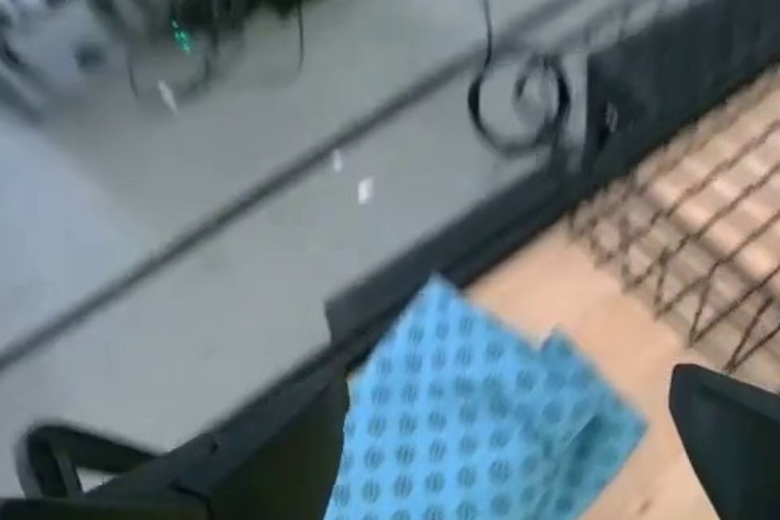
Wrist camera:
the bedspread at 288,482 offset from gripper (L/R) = no bedspread in view
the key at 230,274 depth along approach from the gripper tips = not in view
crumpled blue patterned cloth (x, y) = 460,431
